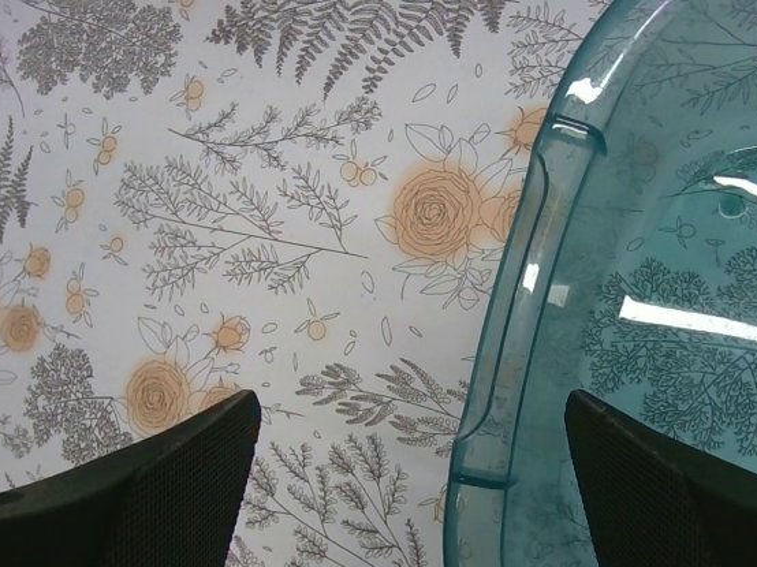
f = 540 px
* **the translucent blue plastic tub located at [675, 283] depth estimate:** 21.0 cm
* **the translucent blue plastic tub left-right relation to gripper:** Right
